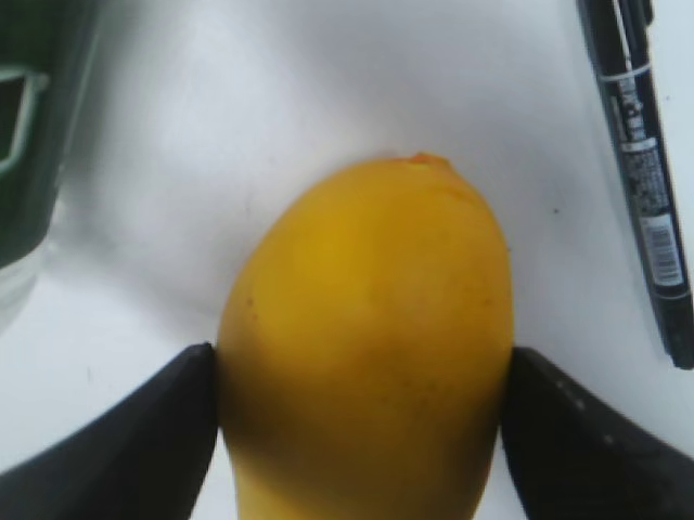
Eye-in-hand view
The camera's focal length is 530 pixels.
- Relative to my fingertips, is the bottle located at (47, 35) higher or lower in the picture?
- higher
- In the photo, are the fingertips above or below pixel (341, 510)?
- above
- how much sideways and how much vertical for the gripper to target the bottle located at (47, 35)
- left by 1.9 in, up by 3.0 in
